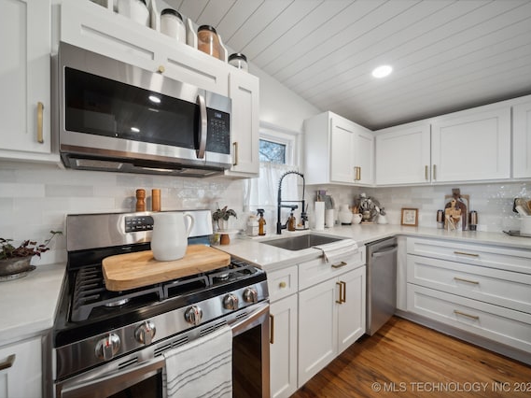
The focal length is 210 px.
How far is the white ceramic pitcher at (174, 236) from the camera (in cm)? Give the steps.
Edges: (171, 211), (171, 261)
Physical size ≈ 22.5 cm
Size in pixels = 261 - 211 = 50 px
Depth = focal length · physical size / size in pixels = 210 · 22.5 / 50 = 94.5 cm
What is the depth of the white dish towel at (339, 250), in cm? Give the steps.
Edges: (322, 254), (358, 245)
Physical size ≈ 26.4 cm
Size in pixels = √((358 - 322)² + (254 - 245)²) = 37 px
Depth = focal length · physical size / size in pixels = 210 · 26.4 / 37 = 149.8 cm
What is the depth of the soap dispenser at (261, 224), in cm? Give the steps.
Edges: (261, 208), (262, 235)
Physical size ≈ 23.4 cm
Size in pixels = √((262 - 261)² + (235 - 208)²) = 27 px
Depth = focal length · physical size / size in pixels = 210 · 23.4 / 27 = 182.0 cm
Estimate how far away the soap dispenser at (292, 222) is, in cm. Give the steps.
Edges: (291, 210), (291, 231)
Physical size ≈ 20.1 cm
Size in pixels = 231 - 210 = 21 px
Depth = focal length · physical size / size in pixels = 210 · 20.1 / 21 = 201.0 cm
